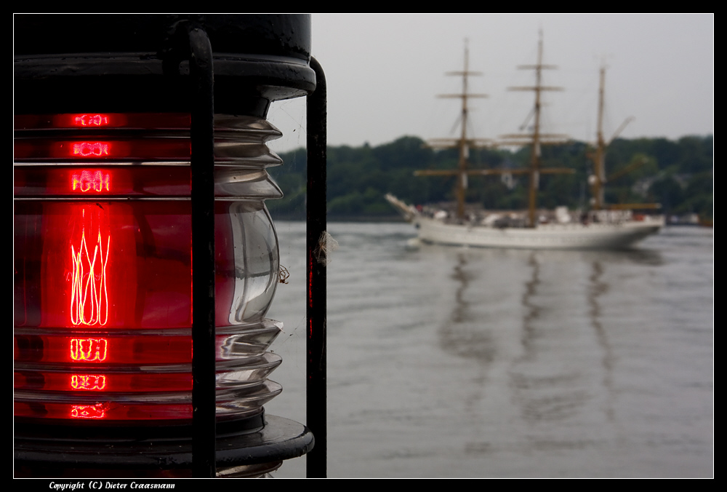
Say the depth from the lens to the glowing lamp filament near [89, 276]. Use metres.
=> Somewhere near 0.96m.
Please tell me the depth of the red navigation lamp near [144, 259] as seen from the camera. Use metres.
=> Close to 0.96m.
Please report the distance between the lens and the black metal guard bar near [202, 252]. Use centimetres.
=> Depth: 95cm.
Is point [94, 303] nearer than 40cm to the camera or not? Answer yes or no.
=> no
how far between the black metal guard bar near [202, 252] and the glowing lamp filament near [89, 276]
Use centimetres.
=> It comes to 8cm.
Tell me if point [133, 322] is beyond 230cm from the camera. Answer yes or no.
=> no
